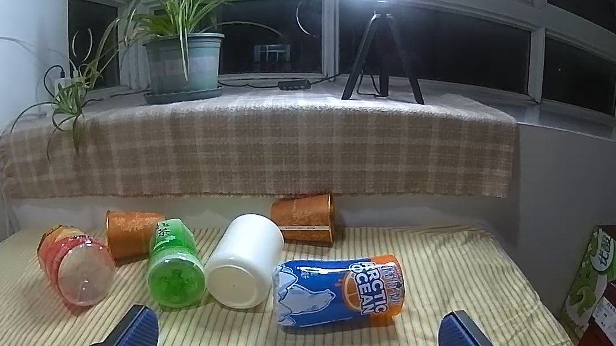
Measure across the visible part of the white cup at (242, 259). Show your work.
True size ≈ 12.0 cm
Opposite edges: (228, 309), (256, 213)
Size in pixels = sqrt((256 - 228)^2 + (309 - 213)^2) = 100 px
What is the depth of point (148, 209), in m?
0.52
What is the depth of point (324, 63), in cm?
116.8
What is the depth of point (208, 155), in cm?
48.6
